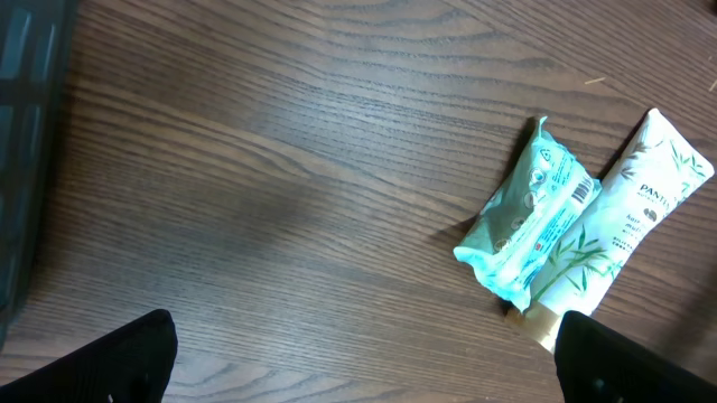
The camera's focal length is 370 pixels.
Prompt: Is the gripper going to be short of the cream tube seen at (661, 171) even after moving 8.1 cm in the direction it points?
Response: yes

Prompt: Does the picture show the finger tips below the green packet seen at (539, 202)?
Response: yes

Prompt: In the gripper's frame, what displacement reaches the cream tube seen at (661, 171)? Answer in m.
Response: right by 0.243 m, down by 0.033 m, forward by 0.200 m

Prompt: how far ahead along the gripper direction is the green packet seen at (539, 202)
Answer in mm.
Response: 163 mm

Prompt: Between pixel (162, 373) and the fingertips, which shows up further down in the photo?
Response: pixel (162, 373)

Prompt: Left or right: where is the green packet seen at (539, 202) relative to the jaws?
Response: right

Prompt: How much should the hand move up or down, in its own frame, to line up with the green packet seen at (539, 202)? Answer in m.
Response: down by 0.042 m

